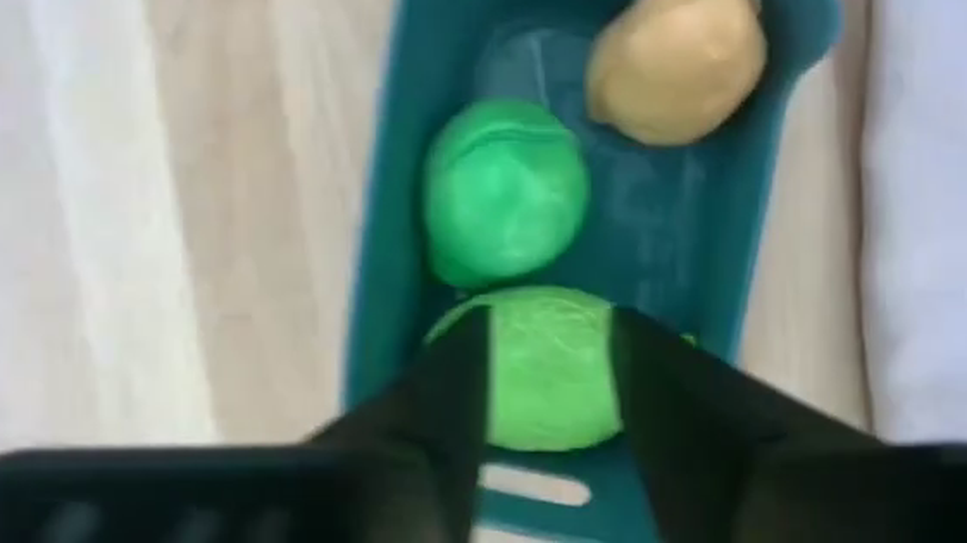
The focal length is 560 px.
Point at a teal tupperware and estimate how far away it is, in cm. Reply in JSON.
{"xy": [509, 6], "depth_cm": 16.9}
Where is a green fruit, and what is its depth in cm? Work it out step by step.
Pixel: (505, 181)
Opposite edges: (506, 102), (506, 278)
Span in the image = 278 - 102 = 176 px
Actual span ≈ 4.8 cm
Distance = focal length · actual span / span in the image = 560 · 4.8 / 176 = 15.3 cm
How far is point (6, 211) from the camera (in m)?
0.214
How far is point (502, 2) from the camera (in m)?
0.167
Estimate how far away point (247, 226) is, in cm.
20.4
